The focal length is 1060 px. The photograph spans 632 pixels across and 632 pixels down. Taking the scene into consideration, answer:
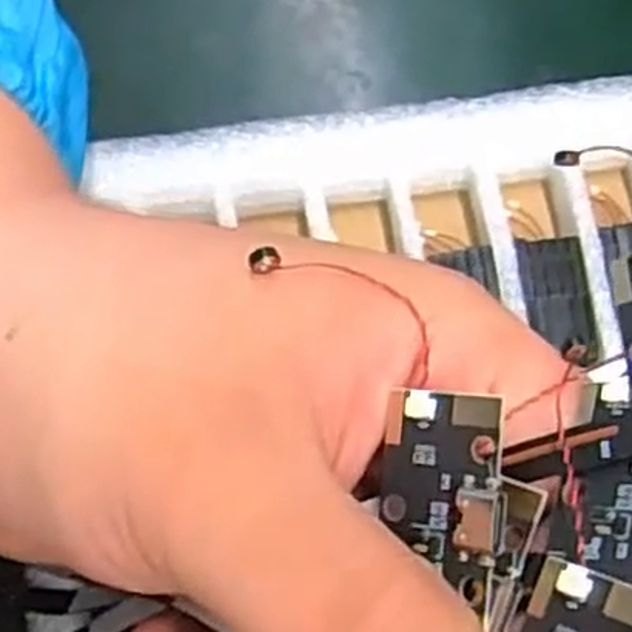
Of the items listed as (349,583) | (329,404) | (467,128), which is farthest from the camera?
(467,128)

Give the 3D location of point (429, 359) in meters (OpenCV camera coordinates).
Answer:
(0.017, 0.007, 0.162)

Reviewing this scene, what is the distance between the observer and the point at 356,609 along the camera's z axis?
0.130 metres

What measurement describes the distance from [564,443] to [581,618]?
0.088ft

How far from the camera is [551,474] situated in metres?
0.152

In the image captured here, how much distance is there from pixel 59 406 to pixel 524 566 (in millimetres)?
69

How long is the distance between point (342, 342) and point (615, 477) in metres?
0.045

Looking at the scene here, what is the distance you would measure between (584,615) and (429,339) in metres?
0.048

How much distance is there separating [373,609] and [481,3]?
35.4 centimetres

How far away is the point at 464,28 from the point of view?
433 mm

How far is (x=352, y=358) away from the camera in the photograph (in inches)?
6.32

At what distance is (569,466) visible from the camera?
0.151 m

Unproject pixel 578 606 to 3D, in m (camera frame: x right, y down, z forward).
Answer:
(0.035, 0.039, 0.137)

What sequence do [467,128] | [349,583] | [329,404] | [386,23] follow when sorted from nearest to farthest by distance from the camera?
[349,583] → [329,404] → [467,128] → [386,23]

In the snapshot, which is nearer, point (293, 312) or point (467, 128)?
point (293, 312)

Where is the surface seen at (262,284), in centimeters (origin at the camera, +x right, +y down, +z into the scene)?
(-0.8, -0.5, 16.1)

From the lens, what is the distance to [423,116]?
1.007 feet

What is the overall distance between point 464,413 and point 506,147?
177 mm

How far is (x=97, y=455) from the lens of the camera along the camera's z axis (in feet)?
0.474

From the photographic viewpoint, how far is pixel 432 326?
0.163 meters

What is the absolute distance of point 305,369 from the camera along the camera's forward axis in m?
0.157

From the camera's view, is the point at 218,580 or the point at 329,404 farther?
the point at 329,404

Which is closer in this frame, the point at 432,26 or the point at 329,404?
the point at 329,404
